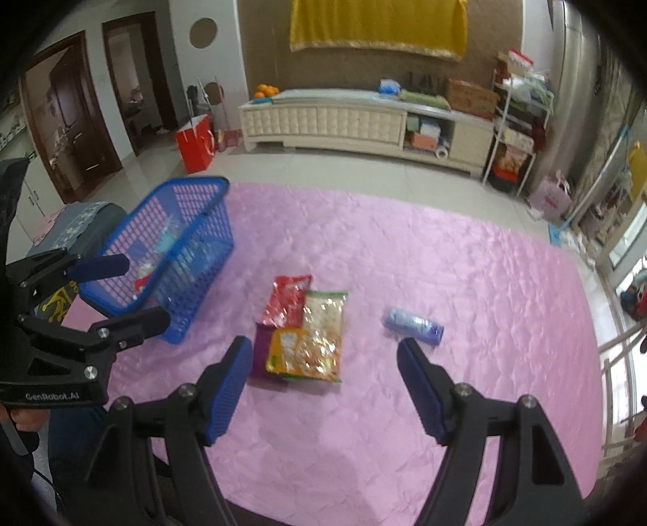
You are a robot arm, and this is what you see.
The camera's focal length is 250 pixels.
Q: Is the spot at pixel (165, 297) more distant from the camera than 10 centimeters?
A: Yes.
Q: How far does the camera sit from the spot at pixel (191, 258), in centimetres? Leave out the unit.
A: 29.3
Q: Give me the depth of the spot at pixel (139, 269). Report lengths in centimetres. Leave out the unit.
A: 33.6
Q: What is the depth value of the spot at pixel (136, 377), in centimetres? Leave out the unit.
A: 25.9
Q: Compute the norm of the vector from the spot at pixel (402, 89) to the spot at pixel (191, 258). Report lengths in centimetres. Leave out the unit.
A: 158.6
